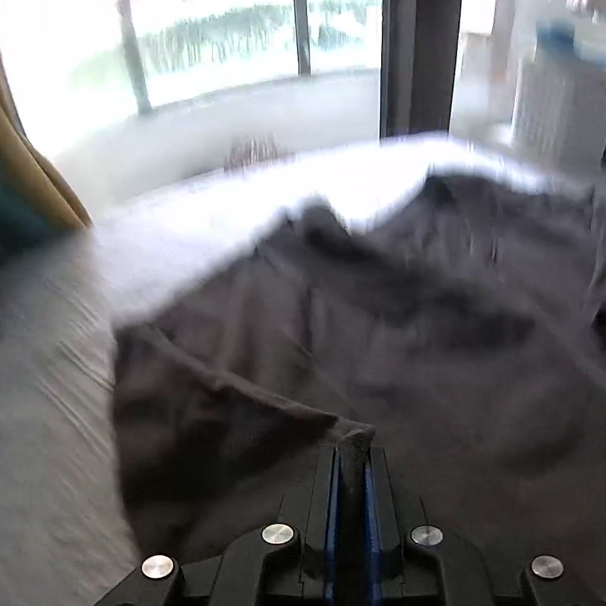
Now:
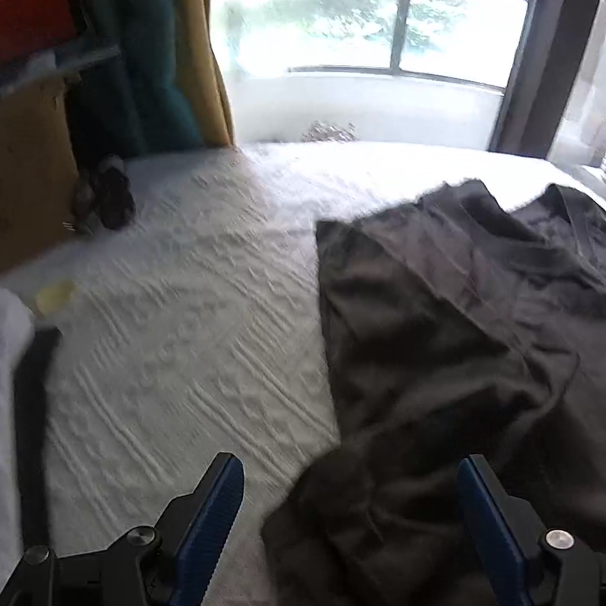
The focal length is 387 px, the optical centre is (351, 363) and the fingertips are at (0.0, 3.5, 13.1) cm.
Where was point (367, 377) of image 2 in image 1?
[144, 522]
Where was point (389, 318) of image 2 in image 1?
[158, 441]
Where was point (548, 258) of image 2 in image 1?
[408, 284]
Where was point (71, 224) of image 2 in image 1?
out of view
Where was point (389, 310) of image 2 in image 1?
[158, 430]
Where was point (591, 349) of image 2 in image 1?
[475, 399]
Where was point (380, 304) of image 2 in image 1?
[150, 425]
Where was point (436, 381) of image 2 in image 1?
[236, 499]
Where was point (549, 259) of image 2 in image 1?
[411, 285]
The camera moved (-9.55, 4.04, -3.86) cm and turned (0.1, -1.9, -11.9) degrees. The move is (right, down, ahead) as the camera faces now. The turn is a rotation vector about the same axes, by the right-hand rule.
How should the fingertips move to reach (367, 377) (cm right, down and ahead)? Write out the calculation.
In image 1: (144, 522)
Lens distortion: too large to triangulate
Depth ~ 18.0 cm
Right of the camera = (x - centre x) * depth / focal length = (367 - 351) * 18.0 / 387 = 0.7 cm
Down from the camera = (y - centre y) * depth / focal length = (377 - 363) * 18.0 / 387 = 0.7 cm
Offset = (right, down, depth) - fingertips = (0.7, 0.7, 18.0) - (0.0, 3.5, 13.1) = (0.7, -2.8, 4.9) cm
Would the fingertips close on that exact spot? no
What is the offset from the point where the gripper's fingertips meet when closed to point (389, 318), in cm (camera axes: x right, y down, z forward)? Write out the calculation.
In image 1: (158, 441)
Lens distortion: large, but it has little effect on this depth
Corrected for the turn = (158, 441) rotated by (-0.1, 1.9, 11.9) degrees = (162, 401)
Disparity in x = 162 - 389 = -227 px
Pixels from centre = 162 - 351 = -189 px
Depth = (focal length * move right - pixels from centre * move ahead) / disparity = (387 * (-9.55) - (-189) * (-3.86)) / (-227) = (-3695.85 - 729.54) / (-227) = -4425.39 / (-227) = 19.5 cm
Right of the camera = (x - centre x) * depth / focal length = (389 - 351) * 19.5 / 387 = 1.9 cm
Down from the camera = (y - centre y) * depth / focal length = (318 - 363) * 19.5 / 387 = -2.3 cm
Offset = (right, down, depth) - fingertips = (1.9, -2.3, 19.5) - (0.0, 3.5, 13.1) = (1.9, -5.8, 6.4) cm
Would the fingertips close on that exact spot? no
